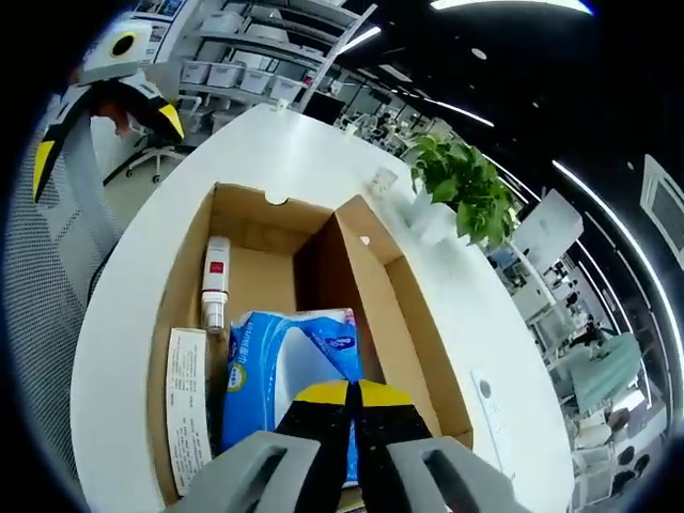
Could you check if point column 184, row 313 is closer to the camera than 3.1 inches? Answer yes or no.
No
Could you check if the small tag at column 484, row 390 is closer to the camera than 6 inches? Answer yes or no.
No
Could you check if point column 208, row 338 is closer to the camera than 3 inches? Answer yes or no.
No
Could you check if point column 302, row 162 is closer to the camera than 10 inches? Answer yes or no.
No
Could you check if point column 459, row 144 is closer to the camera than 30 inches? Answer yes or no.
Yes
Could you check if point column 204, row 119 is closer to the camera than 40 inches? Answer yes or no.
No
